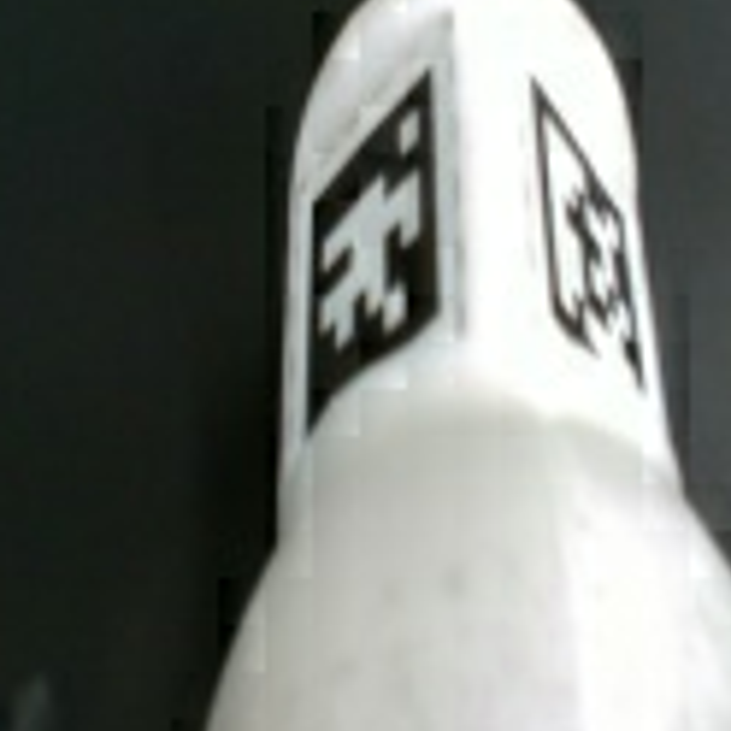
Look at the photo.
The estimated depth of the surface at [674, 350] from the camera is 0.144 meters.
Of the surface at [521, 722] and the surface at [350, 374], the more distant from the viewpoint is the surface at [350, 374].
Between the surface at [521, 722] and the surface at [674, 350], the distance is 0.087 meters.
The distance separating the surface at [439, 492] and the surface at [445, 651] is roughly 0.010 meters.
